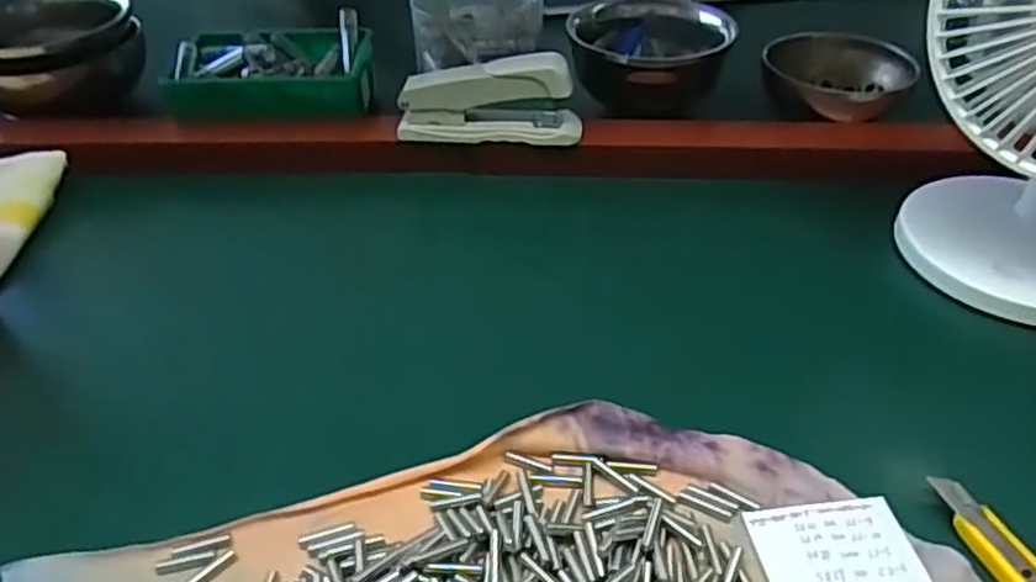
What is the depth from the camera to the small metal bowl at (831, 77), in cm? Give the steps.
Opposite edges: (760, 59), (920, 75)
Real span across the line of sight ≈ 12.0 cm
Span in the image = sqrt((920 - 760)^2 + (75 - 59)^2) = 161 px
Focal length ≈ 770 px
Depth = focal length * real span / span in the image = 770 * 12.0 / 161 = 57.4 cm
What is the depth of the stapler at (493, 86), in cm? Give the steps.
Opposite edges: (396, 128), (582, 128)
Real span across the line of sight ≈ 12.6 cm
Span in the image = 582 - 396 = 186 px
Depth = focal length * real span / span in the image = 770 * 12.6 / 186 = 52.2 cm
